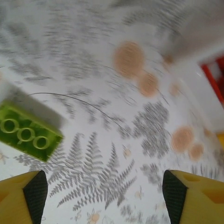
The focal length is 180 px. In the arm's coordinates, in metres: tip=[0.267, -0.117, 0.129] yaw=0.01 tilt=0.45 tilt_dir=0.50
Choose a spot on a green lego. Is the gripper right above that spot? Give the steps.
Green lego: at (22, 132)
Spot straight below the gripper: (61, 121)
Offset right in the image ~ -0.040 m
Offset up in the image ~ -0.001 m
Image right, in the arm's axes = (cos(yaw), sin(yaw)) = (cos(0.01), sin(0.01)) = (1.000, 0.010)
Image up, in the arm's axes = (-sin(yaw), cos(yaw)) = (-0.010, 1.000)
Move = offset right * image right + offset up * image up = -0.040 * (1.000, 0.010) + (-0.001) * (-0.010, 1.000) = (-0.040, -0.001) m
Target = tip + move = (0.267, -0.117) + (-0.040, -0.001) = (0.227, -0.118) m
Length of the move = sqrt((-0.040)**2 + (-0.001)**2) = 0.040 m
Lined up (within 0.02 m)? 0.040 >= 0.02, so no
